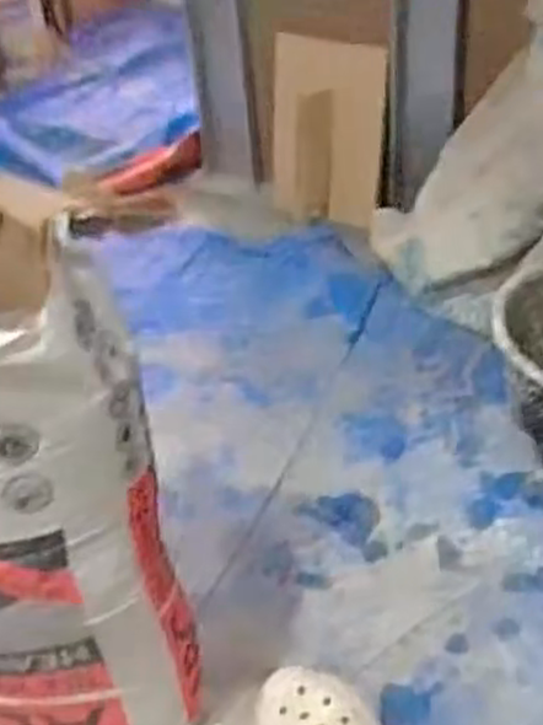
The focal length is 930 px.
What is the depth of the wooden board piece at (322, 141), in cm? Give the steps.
Endpoints: (327, 39), (315, 217)
Physical size ≈ 28.4 cm
Apparent size = sqrt((327 - 315)^2 + (217 - 39)^2) = 178 px
Distance from the camera = focal length * physical size / apparent size = 930 * 28.4 / 178 = 148.4 cm
